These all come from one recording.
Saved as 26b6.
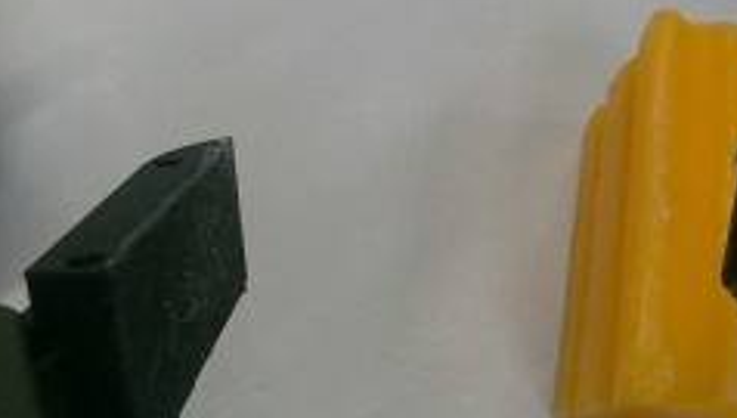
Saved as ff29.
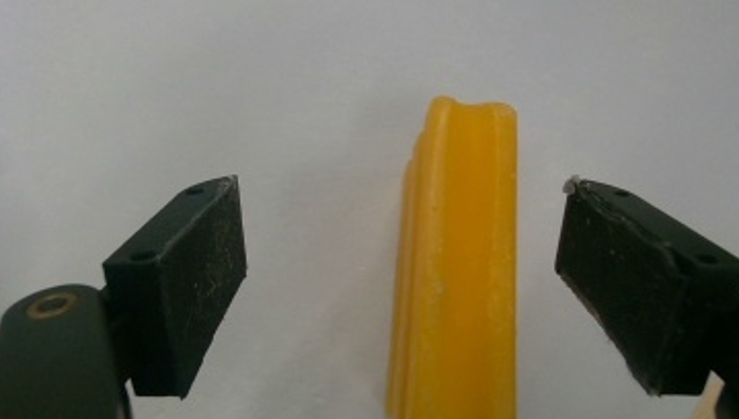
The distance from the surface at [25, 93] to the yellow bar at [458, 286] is 22 cm.
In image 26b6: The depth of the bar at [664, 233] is 15 cm.
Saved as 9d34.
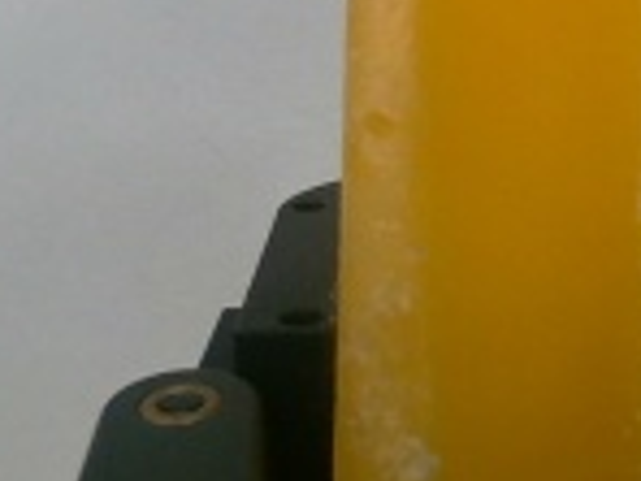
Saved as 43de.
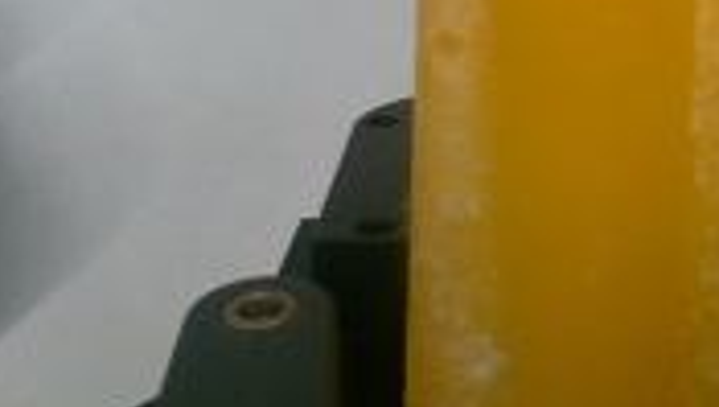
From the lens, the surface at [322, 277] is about 9 cm away.
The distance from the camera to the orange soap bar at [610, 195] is 7 cm.
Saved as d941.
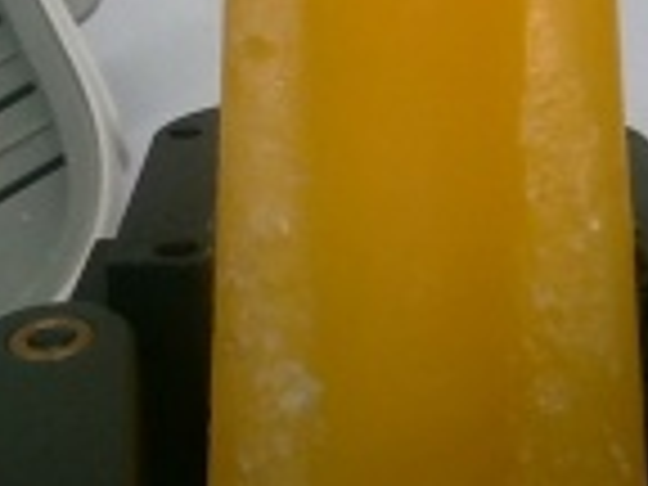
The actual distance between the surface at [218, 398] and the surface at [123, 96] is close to 17 cm.
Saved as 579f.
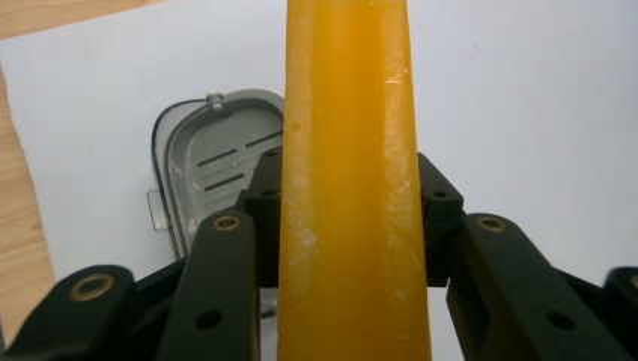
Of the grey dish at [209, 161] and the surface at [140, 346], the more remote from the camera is the grey dish at [209, 161].
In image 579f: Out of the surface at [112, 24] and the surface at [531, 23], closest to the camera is the surface at [112, 24].
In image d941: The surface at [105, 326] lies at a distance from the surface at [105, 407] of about 1 cm.
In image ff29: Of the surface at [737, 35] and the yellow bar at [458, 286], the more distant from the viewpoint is the surface at [737, 35].
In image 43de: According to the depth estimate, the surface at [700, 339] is 7 cm from the camera.
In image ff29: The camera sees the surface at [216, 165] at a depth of 21 cm.
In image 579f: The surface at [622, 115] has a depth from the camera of 29 cm.
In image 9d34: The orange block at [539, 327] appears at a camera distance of 7 cm.
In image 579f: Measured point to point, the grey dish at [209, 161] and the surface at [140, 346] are 14 cm apart.
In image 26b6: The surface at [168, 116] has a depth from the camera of 24 cm.
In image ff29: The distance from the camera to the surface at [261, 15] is 23 cm.
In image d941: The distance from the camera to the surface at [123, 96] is 23 cm.
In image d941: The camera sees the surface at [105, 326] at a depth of 8 cm.
